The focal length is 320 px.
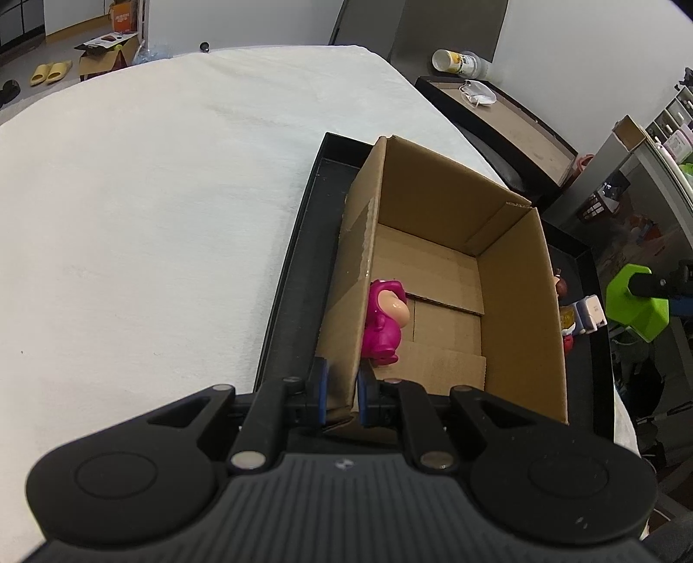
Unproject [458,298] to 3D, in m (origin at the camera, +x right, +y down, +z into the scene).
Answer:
(0.103, 0.007, 0.273)

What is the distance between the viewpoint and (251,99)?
1.150 feet

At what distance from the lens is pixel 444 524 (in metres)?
0.042

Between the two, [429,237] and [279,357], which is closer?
[279,357]

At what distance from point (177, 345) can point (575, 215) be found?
2.292 ft

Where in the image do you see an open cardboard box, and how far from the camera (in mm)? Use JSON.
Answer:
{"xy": [515, 303], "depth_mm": 234}

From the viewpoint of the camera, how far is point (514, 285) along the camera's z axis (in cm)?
23.9

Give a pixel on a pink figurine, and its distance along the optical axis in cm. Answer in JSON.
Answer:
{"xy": [385, 323], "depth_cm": 20.8}

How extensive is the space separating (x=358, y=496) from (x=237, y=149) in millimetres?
332

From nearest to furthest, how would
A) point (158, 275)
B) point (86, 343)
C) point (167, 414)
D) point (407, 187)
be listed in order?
point (167, 414)
point (86, 343)
point (158, 275)
point (407, 187)

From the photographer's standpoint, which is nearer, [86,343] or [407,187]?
[86,343]

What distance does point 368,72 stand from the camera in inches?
18.24

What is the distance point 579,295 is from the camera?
360 mm

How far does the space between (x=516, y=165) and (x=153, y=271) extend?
55.9cm

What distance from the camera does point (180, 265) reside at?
0.749ft

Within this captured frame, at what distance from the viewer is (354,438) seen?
0.618 feet

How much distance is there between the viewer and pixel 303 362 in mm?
221

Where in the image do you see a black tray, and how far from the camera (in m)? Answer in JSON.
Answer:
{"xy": [299, 259], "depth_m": 0.258}

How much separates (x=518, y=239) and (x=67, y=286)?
1.235 ft

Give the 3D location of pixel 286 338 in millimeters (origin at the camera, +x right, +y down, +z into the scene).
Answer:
(-40, 35, 226)
